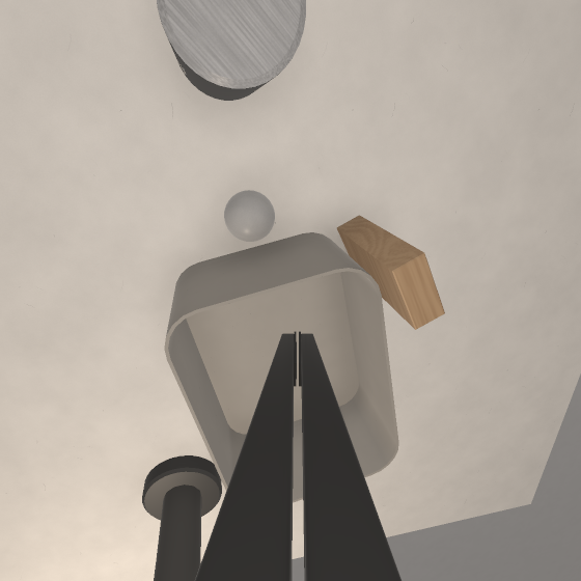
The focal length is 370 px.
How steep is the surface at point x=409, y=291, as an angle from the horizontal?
0 deg.
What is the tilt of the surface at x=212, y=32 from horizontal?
0 deg.
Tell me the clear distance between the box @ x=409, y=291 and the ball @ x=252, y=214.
7 centimeters.
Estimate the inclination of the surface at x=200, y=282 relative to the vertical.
0 deg.
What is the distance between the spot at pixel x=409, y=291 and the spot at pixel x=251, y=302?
16 centimeters.
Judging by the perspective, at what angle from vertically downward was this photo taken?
27 deg.
